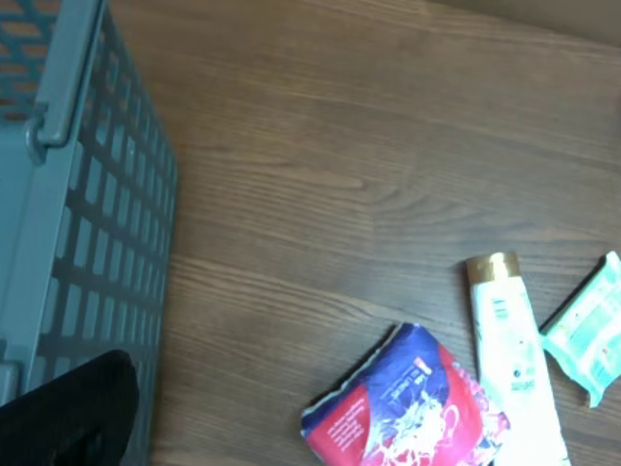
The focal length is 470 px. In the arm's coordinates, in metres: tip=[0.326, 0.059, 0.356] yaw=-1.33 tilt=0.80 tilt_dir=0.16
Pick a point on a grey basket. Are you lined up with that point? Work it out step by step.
Grey basket: pixel (42, 161)
Spot straight below the gripper: (338, 376)
Error right in the image ≈ -0.139 m
Error up in the image ≈ 0.088 m
Image right, in the arm's axes = (cos(yaw), sin(yaw)) = (cos(-1.33), sin(-1.33)) = (0.238, -0.971)
Image up, in the arm's axes = (-sin(yaw), cos(yaw)) = (0.971, 0.238)
Move = error right × image right + error up × image up = -0.139 × (0.238, -0.971) + 0.088 × (0.971, 0.238) = (0.052, 0.156) m
Goal = tip + move = (0.326, 0.059) + (0.052, 0.156) = (0.378, 0.215) m
Distance to move = √(0.052² + 0.156²) = 0.164 m
Lined up (within 0.02 m)? 0.164 ≥ 0.02, so no
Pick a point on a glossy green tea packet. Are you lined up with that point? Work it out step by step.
Glossy green tea packet: pixel (607, 325)
Spot straight below the gripper: (338, 376)
Error right in the image ≈ 0.255 m
Error up in the image ≈ 0.048 m
Image right, in the arm's axes = (cos(yaw), sin(yaw)) = (cos(-1.33), sin(-1.33)) = (0.238, -0.971)
Image up, in the arm's axes = (-sin(yaw), cos(yaw)) = (0.971, 0.238)
Move = error right × image right + error up × image up = 0.255 × (0.238, -0.971) + 0.048 × (0.971, 0.238) = (0.107, -0.236) m
Goal = tip + move = (0.326, 0.059) + (0.107, -0.236) = (0.433, -0.177) m
Distance to move = √(0.107² + (-0.236)²) = 0.259 m
Lined up (within 0.02 m)? 0.259 ≥ 0.02, so no
